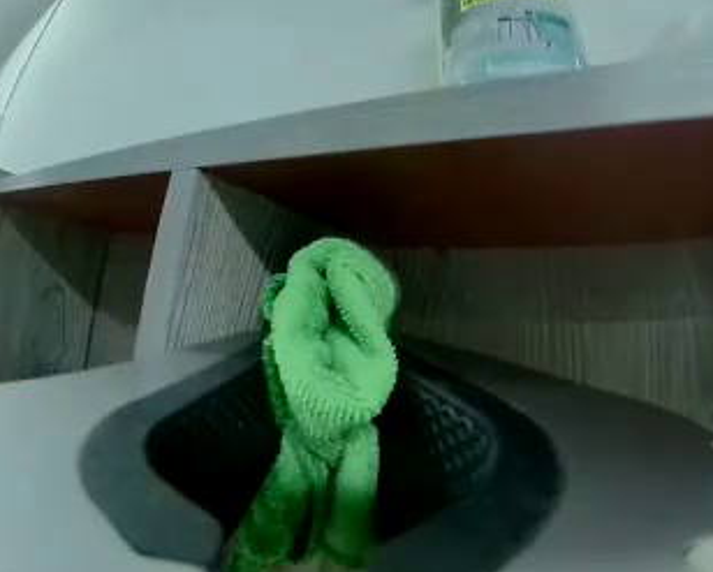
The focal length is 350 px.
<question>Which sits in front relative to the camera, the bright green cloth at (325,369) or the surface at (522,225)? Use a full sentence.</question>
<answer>Out of the bright green cloth at (325,369) and the surface at (522,225), closest to the camera is the bright green cloth at (325,369).</answer>
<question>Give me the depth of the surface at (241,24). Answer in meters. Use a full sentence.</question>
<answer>Measured from the camera, the surface at (241,24) is 0.276 m away.</answer>
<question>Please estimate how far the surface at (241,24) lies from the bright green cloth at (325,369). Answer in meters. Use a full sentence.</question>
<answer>In the real scene, the surface at (241,24) and the bright green cloth at (325,369) are separated by 0.358 m, point to point.</answer>
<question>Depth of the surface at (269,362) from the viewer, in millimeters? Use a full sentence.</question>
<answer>Seen from the camera, the surface at (269,362) lies at a depth of 91 mm.</answer>
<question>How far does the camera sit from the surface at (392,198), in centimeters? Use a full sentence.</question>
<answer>The distance from the camera to the surface at (392,198) is 9.8 cm.</answer>
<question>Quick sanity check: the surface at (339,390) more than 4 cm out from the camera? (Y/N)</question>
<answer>Y.</answer>
